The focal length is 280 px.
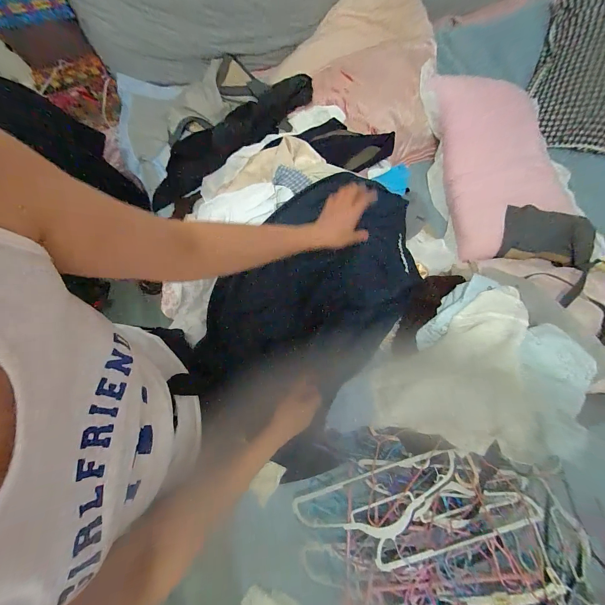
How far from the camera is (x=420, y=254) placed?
764mm

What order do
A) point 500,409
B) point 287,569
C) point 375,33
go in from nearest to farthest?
point 500,409, point 287,569, point 375,33

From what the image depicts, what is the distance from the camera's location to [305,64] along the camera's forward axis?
1087 mm

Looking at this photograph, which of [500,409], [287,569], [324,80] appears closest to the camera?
[500,409]

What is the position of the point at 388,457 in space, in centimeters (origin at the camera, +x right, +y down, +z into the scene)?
(21.3, 38.5, 68.7)

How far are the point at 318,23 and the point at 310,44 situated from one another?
0.120 m

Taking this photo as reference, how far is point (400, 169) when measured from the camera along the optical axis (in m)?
0.732

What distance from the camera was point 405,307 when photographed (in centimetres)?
68.6

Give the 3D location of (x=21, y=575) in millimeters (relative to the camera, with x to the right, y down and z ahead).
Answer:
(-153, 149, 151)

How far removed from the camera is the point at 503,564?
0.663m

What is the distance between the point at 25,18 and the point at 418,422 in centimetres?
157.1

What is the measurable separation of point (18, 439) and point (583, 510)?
1116mm

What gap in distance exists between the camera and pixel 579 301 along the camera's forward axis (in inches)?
28.04

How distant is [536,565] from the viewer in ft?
2.040

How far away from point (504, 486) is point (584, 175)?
1.159 metres

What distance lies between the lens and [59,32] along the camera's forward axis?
0.848 metres

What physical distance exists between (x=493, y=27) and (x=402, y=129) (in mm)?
754

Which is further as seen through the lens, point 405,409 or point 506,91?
point 506,91

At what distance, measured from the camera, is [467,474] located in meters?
0.677

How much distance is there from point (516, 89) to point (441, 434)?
1.294 metres

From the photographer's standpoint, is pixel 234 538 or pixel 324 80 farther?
pixel 324 80

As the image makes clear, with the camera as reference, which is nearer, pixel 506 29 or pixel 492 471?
pixel 492 471

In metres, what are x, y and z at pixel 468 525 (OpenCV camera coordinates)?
(0.384, 0.518, 0.640)
